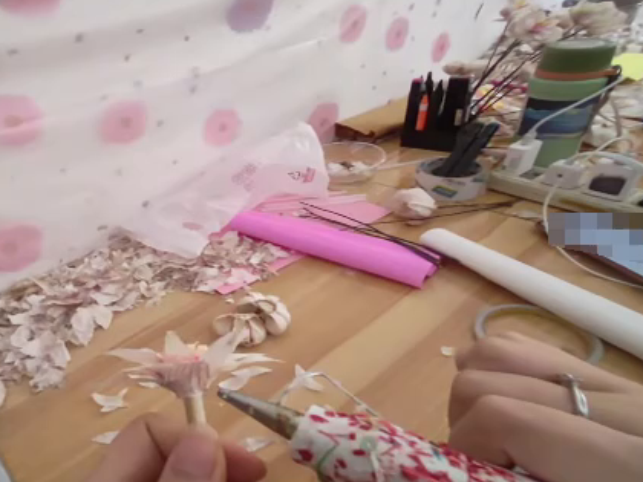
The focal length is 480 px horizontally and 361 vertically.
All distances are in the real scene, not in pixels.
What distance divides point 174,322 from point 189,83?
1.331 feet

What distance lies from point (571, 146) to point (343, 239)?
1.192ft

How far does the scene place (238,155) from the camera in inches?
29.18

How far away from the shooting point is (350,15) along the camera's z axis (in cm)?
80.4

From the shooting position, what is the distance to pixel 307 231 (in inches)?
24.61

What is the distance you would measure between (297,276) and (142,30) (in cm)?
42.0

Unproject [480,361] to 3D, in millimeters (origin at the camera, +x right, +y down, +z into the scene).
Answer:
(48, 52, 188)

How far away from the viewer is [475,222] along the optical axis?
0.711m

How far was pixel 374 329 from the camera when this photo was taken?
0.524 m

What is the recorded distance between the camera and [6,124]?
43.0 centimetres

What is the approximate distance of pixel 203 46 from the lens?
59.3 cm

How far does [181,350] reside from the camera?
0.153 metres

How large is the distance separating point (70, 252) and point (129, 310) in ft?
0.526

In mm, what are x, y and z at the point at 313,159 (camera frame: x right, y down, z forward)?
(-16, -151, 699)

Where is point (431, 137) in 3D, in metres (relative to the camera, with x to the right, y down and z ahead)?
(0.168, -0.230, 0.884)

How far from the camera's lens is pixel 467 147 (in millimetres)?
763
